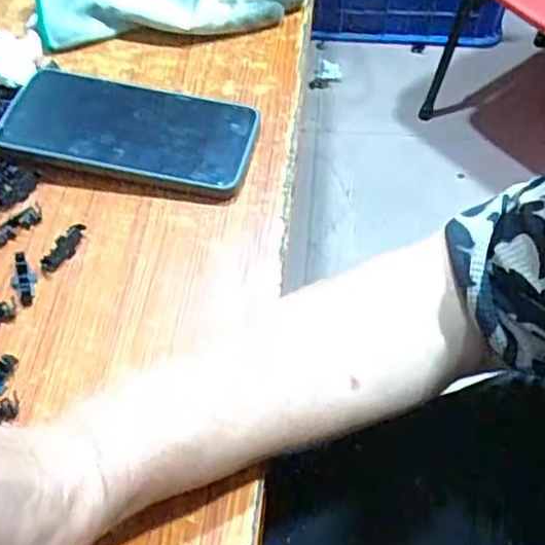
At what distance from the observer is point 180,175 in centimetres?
41.0

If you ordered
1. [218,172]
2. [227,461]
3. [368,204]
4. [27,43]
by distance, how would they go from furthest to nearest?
[368,204]
[27,43]
[218,172]
[227,461]

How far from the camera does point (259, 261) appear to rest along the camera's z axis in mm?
389

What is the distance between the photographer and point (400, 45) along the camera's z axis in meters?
1.52

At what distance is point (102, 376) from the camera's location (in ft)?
1.15

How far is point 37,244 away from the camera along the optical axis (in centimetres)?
40.2

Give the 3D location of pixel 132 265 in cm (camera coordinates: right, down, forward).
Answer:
(-8.3, -0.4, 39.1)

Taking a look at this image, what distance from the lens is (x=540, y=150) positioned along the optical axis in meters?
1.33

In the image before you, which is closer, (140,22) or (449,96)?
(140,22)

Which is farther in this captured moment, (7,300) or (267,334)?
(7,300)

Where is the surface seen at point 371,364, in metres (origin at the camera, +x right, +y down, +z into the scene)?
(0.048, 0.044, 0.323)

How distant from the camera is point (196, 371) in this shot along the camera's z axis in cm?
31.4

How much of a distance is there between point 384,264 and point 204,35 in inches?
10.31

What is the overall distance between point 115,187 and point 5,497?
0.781ft

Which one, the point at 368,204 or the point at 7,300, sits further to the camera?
the point at 368,204

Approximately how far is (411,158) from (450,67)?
36.4cm

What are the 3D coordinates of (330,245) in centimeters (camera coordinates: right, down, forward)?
(10.4, -4.9, 118.5)

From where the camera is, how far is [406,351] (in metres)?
0.33

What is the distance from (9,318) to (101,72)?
216mm

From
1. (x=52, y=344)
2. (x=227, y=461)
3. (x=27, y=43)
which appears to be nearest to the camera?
(x=227, y=461)

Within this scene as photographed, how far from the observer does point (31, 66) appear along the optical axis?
1.540 feet

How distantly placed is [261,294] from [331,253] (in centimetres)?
82.0

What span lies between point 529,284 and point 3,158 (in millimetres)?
327
